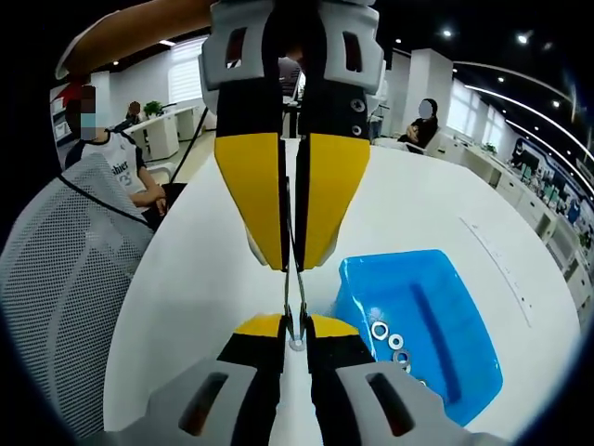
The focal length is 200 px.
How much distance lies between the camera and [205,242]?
0.230 m

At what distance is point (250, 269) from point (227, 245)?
0.159ft

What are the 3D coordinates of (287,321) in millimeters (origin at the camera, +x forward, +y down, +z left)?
(100, 52, 7)

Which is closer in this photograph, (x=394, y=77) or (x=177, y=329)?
(x=177, y=329)

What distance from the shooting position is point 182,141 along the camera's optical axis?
3.343 metres

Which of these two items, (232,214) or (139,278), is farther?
(232,214)

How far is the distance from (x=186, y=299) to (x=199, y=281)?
0.086ft

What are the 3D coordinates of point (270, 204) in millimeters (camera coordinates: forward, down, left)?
(61, -7, 9)

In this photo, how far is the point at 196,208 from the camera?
284mm

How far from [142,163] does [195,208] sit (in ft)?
2.423

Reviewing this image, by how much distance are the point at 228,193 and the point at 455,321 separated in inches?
14.35

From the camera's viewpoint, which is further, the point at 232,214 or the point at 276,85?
the point at 232,214

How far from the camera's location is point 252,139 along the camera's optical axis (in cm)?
5.5

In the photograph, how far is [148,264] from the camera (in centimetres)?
18.9

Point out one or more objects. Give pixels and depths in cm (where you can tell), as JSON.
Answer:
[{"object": "tweezers", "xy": [303, 296]}, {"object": "loose washer", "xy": [295, 346], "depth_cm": 14.3}]

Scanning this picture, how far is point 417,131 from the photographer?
170.7 cm

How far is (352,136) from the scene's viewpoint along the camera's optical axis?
58mm

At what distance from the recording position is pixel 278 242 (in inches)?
2.55
